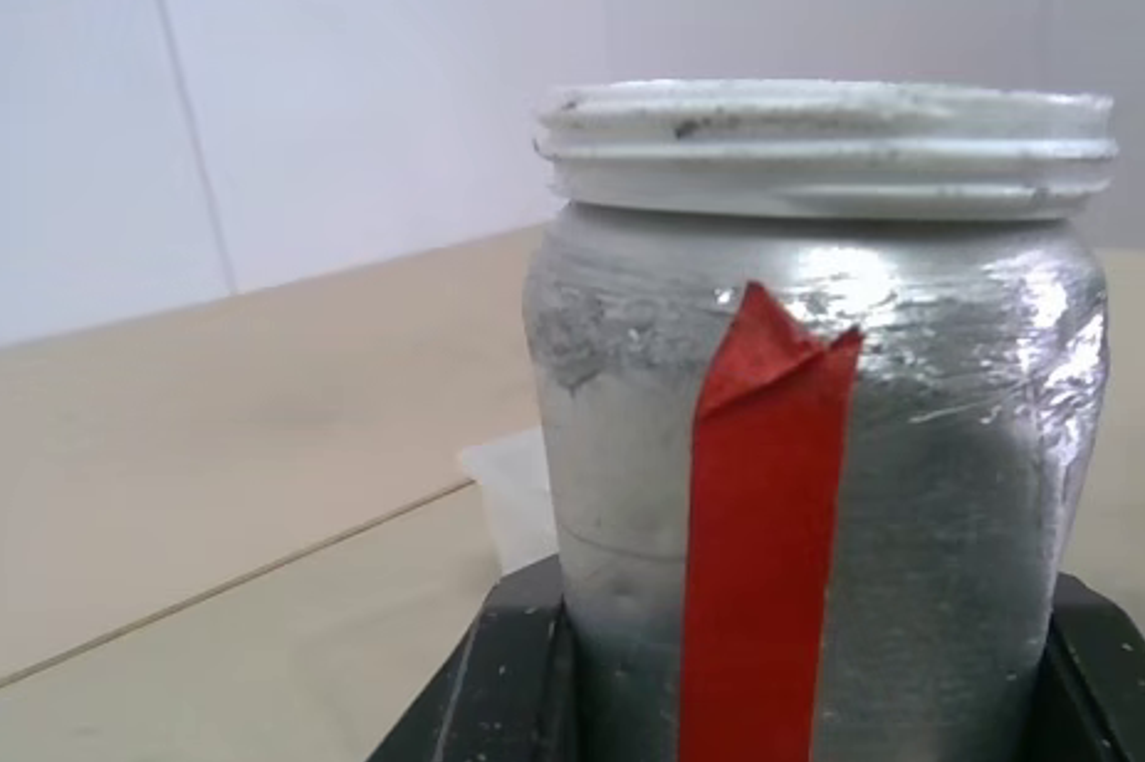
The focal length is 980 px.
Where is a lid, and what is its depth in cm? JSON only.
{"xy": [720, 147], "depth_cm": 6.0}
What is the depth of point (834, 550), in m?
0.063
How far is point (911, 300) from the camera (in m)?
0.061
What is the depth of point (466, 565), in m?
0.294
